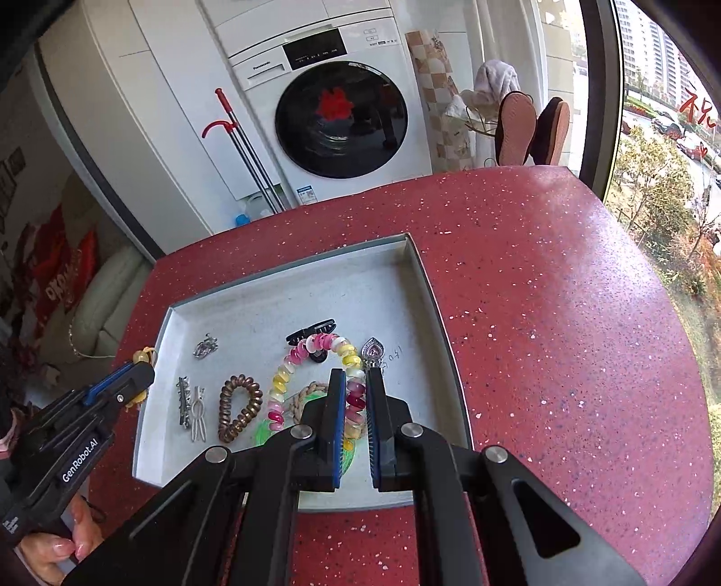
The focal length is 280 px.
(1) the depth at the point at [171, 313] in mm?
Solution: 286 mm
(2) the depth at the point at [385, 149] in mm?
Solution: 961 mm
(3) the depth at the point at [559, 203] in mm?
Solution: 259 mm
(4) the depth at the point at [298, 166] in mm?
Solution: 1009 mm
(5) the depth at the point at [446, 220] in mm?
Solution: 289 mm
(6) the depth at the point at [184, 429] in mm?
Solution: 221 mm
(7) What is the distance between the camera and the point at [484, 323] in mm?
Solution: 208 mm
